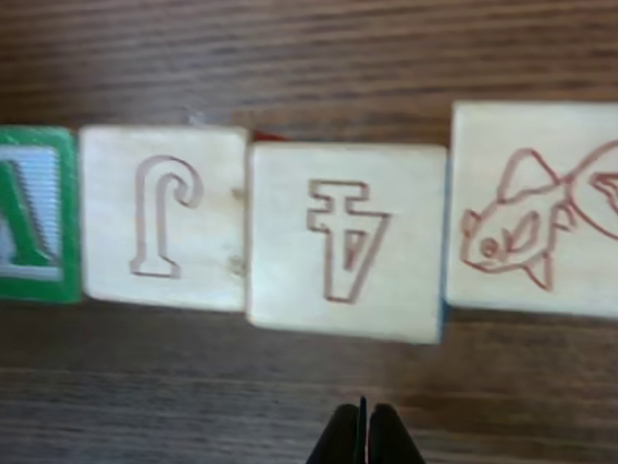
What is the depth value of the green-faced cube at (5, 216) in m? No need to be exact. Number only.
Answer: 0.09
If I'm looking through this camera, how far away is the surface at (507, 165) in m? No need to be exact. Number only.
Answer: 0.07
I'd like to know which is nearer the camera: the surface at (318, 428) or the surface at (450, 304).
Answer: surface at (450, 304)
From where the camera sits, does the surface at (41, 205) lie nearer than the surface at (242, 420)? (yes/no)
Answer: yes
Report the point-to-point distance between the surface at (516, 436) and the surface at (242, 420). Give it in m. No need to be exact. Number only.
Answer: 0.06
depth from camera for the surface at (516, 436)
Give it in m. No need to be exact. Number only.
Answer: 0.10
